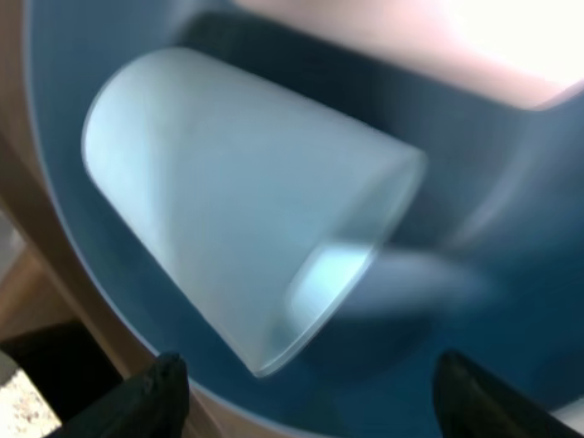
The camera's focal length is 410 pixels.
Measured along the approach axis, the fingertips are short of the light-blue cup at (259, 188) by 0.019 meters.
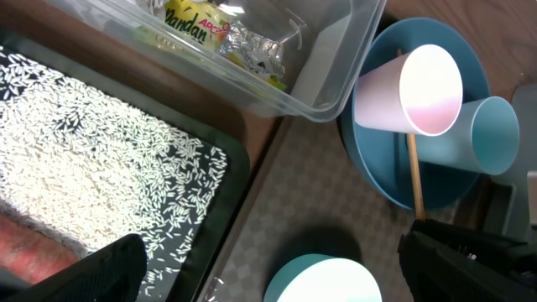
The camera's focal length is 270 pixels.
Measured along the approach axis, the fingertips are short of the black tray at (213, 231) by 0.120 meters.
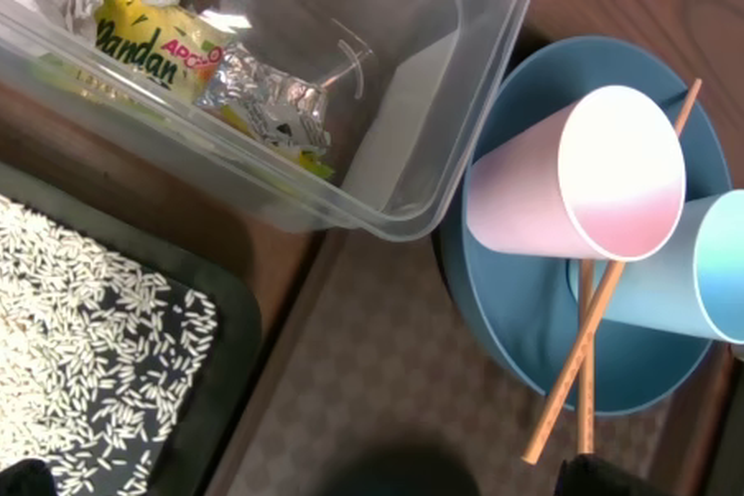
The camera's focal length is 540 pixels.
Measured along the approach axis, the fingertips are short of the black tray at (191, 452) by 0.120 meters.
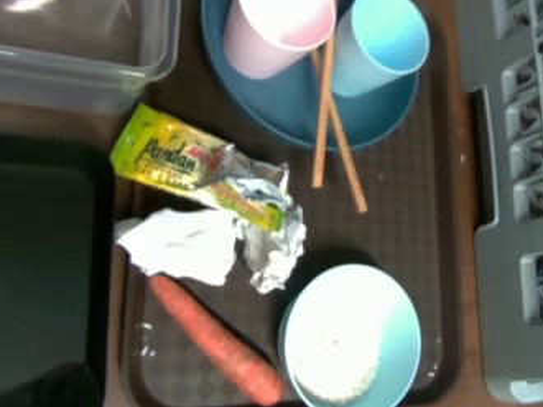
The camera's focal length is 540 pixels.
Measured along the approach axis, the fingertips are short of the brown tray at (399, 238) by 0.370 meters.
